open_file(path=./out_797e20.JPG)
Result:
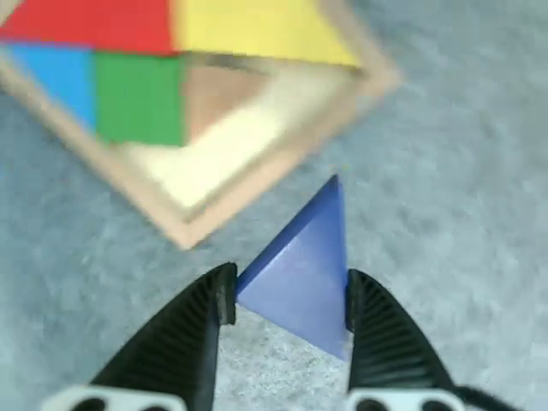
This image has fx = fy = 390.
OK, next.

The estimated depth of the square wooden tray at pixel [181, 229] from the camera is 176 millimeters.
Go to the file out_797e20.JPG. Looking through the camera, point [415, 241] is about 187 millimeters away.
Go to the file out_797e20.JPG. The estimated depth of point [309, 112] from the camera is 163 millimeters.
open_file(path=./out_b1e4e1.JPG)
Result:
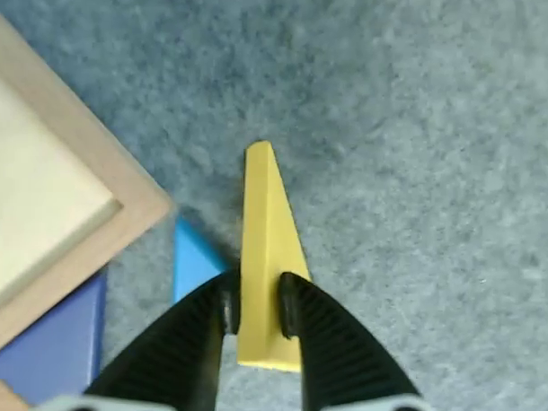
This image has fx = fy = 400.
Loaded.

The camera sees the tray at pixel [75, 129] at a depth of 118 millimeters.
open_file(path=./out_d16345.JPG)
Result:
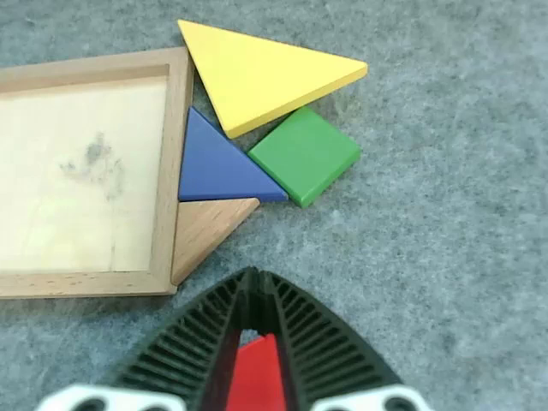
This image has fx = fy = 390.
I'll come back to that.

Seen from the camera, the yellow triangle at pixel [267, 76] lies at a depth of 171 millimeters.
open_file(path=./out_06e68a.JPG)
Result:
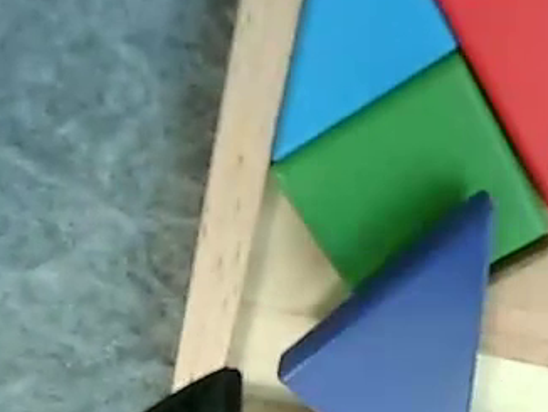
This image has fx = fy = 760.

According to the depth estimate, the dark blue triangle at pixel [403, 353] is 121 millimeters from the camera.
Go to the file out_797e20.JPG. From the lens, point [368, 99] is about 156 millimeters away.
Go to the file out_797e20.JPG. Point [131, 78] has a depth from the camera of 150 millimeters.
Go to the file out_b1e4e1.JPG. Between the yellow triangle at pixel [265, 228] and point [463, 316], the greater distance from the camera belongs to point [463, 316].
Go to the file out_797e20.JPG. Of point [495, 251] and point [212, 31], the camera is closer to point [212, 31].
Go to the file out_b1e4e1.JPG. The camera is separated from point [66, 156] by 126 millimeters.
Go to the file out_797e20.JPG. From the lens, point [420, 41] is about 157 millimeters away.
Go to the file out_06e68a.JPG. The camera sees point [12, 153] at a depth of 134 millimeters.
